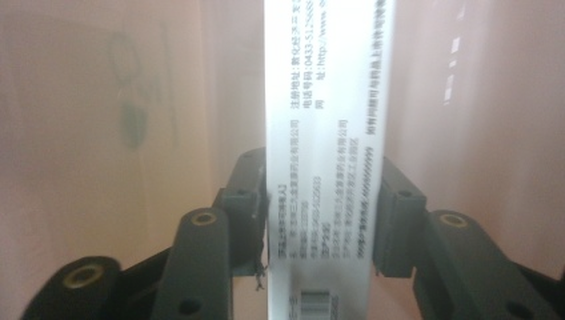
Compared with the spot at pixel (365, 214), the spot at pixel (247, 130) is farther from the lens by 3.4 inches.
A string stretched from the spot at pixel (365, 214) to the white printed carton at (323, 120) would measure 1.1 inches.
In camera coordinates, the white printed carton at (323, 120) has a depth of 2.9 inches.
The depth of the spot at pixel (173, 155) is 6.9 inches.
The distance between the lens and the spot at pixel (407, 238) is 3.0 inches.
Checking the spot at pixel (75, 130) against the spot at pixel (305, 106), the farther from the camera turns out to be the spot at pixel (75, 130).
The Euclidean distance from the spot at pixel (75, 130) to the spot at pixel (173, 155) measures 2.6 inches.
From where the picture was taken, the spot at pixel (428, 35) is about 5.6 inches away.
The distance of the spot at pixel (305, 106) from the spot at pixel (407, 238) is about 1.7 inches.
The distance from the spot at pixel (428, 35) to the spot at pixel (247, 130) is 4.1 inches.
